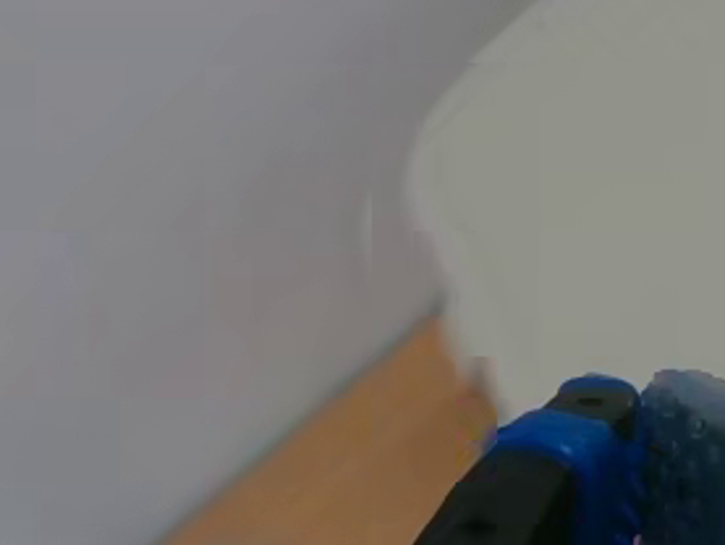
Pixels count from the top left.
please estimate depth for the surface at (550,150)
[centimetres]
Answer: Approximately 43.5 cm.
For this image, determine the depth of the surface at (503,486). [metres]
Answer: That's 0.098 m.
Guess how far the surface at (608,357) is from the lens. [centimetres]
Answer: 35.6 cm from the camera.
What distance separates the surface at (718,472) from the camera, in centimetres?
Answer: Depth: 10.4 cm.
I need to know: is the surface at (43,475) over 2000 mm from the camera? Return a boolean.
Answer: false
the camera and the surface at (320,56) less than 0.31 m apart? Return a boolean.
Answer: false
